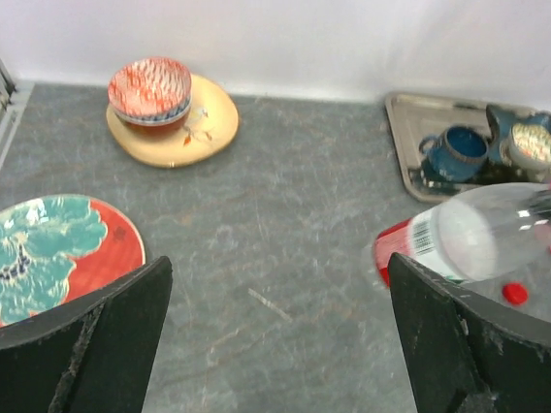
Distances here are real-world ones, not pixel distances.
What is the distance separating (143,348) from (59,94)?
0.648 metres

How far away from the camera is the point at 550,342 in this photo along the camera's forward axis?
0.066 m

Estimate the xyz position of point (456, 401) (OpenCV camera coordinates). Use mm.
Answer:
(44, 48, 90)

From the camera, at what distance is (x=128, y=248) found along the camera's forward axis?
1.567 feet

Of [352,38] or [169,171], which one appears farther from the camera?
[352,38]

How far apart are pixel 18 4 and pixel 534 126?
0.868 m

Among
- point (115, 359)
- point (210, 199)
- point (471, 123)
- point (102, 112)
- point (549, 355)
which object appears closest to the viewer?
point (549, 355)

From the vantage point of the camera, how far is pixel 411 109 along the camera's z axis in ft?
2.405

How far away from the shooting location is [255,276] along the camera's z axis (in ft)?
1.643

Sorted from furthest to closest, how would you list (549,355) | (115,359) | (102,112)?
(102,112)
(115,359)
(549,355)

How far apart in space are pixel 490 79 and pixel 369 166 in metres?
0.340

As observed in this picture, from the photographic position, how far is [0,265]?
1.494 feet

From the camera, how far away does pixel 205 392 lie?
1.368 ft

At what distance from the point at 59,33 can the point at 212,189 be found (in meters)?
0.347

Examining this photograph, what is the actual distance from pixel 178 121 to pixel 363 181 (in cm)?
30.1

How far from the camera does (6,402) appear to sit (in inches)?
2.42

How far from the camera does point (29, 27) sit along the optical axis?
593mm

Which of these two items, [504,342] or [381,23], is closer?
[504,342]

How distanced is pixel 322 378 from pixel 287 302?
0.328 ft

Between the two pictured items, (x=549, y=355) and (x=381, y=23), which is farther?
(x=381, y=23)

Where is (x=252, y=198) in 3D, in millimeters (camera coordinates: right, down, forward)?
(-34, -12, 570)

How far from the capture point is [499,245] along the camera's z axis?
23.2cm

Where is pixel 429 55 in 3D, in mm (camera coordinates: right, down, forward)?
(278, -273, 685)
